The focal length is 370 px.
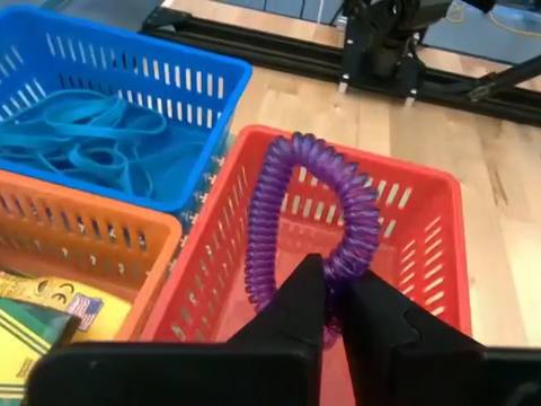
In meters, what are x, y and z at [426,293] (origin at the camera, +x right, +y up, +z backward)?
(0.077, -0.045, -0.174)

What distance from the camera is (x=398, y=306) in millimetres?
71

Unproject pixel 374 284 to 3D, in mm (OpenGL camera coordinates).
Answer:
(24, -19, -82)

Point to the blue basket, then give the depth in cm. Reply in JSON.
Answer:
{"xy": [99, 90], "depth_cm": 25.7}

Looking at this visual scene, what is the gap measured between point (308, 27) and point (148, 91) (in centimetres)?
54.4

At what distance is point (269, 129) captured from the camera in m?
0.199

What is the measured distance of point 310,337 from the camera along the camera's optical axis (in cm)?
6.0

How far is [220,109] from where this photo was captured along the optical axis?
244mm

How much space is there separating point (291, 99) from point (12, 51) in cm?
39.3

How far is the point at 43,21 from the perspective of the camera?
234 mm

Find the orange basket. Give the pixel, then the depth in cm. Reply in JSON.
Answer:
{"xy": [54, 230], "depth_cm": 17.5}

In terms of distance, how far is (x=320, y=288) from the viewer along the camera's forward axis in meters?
0.082

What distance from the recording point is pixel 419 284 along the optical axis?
0.183 meters

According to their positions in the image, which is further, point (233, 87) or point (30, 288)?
point (233, 87)

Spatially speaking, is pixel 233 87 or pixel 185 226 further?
pixel 233 87

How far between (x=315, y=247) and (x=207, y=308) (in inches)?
3.05

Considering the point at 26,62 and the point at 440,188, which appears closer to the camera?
the point at 440,188

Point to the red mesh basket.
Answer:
(414, 241)

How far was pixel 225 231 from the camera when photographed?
18.2 centimetres

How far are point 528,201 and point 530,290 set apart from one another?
148 mm
